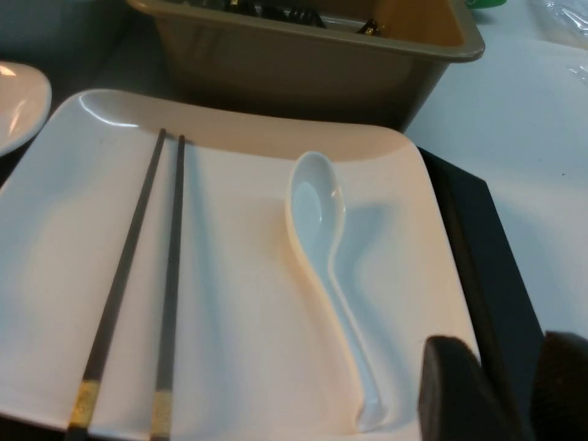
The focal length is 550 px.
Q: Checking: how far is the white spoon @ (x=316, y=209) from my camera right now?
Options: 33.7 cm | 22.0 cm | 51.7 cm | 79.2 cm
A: 33.7 cm
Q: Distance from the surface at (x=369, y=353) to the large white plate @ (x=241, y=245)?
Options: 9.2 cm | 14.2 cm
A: 9.2 cm
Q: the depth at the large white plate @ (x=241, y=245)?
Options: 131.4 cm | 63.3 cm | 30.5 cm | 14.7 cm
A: 30.5 cm
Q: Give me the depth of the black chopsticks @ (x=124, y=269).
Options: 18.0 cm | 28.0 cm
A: 28.0 cm
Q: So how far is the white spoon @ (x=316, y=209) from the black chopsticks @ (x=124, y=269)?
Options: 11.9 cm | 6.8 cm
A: 11.9 cm
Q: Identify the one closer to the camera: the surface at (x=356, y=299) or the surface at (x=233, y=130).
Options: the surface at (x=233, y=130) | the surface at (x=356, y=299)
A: the surface at (x=356, y=299)
